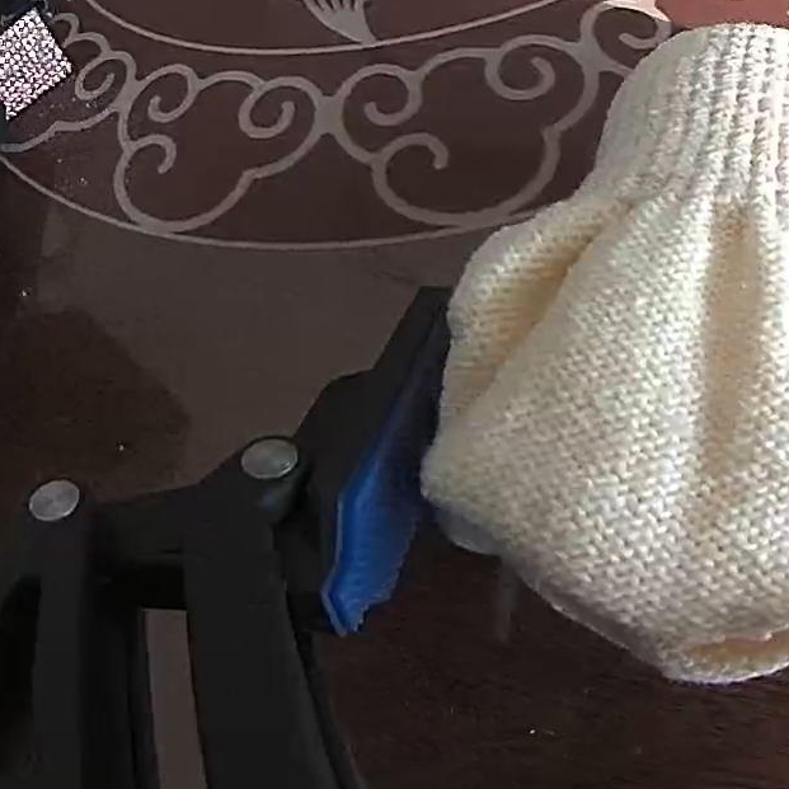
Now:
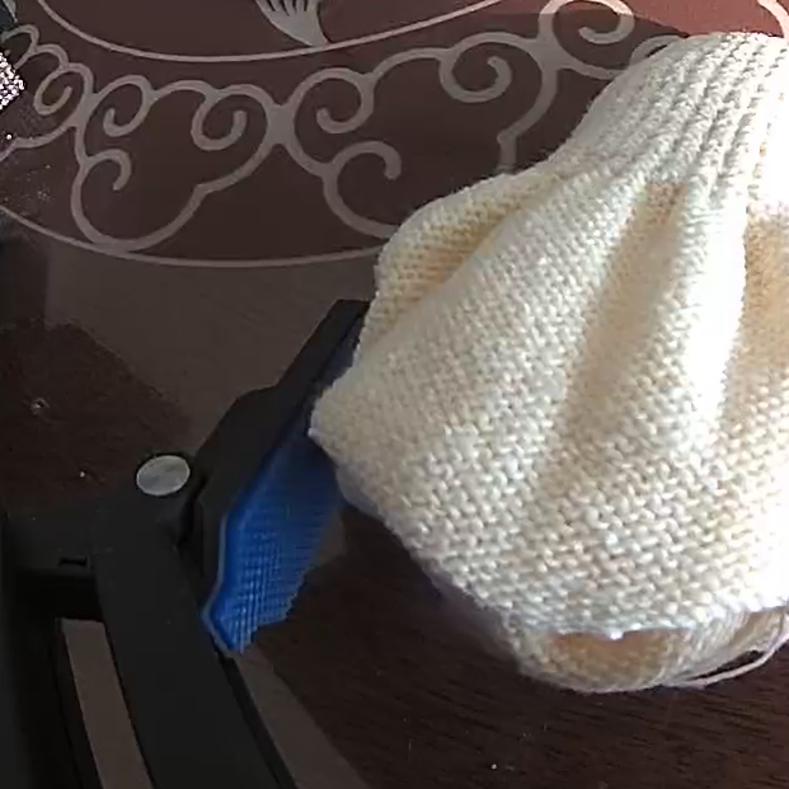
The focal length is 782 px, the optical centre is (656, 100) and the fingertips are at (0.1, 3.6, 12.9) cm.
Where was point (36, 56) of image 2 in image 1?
[76, 43]
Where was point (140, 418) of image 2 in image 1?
[178, 398]
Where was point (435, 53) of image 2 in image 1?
[480, 53]
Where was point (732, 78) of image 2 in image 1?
[759, 83]
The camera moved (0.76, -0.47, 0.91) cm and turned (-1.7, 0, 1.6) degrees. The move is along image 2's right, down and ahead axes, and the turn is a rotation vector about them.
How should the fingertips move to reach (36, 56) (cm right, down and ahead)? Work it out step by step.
Same point in image 1: (76, 43)
Lens distortion: too large to triangulate
Depth by eye ~ 16.4 cm
Right of the camera ~ -17.0 cm
Down from the camera ~ -1.2 cm
From the fingertips = (right, down, depth) - fingertips = (-17.0, -1.2, 16.4) - (0.1, 3.6, 12.9) = (-17.1, -4.8, 3.5) cm
Between the fingers? no
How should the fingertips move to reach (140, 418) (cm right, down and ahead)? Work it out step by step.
Same point in image 1: (178, 398)
Lens distortion: too large to triangulate
Depth by eye ~ 11.1 cm
Right of the camera ~ -9.4 cm
Down from the camera ~ 5.8 cm
From the fingertips = (right, down, depth) - fingertips = (-9.4, 5.8, 11.1) - (0.1, 3.6, 12.9) = (-9.5, 2.2, -1.8) cm
Between the fingers? no
